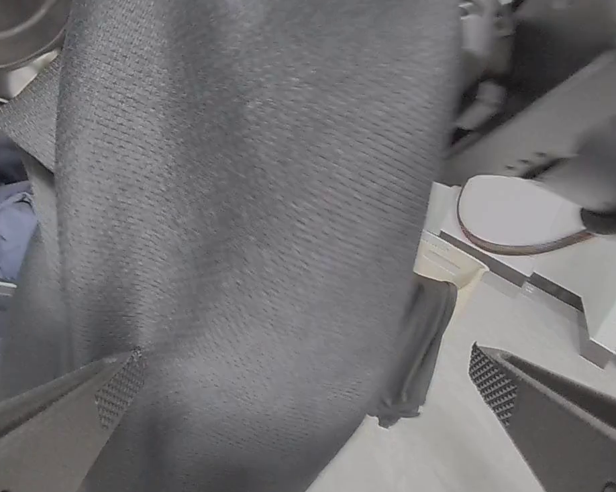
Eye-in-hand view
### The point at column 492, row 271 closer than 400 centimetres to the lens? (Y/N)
Y

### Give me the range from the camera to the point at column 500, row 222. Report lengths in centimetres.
Roughly 220.2 centimetres.

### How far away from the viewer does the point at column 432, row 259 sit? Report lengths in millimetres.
Depth: 931 millimetres.

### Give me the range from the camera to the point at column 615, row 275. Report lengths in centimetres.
The depth is 147.0 centimetres.

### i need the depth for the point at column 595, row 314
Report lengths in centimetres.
About 156.7 centimetres.

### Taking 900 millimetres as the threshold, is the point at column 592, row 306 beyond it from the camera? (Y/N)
Y

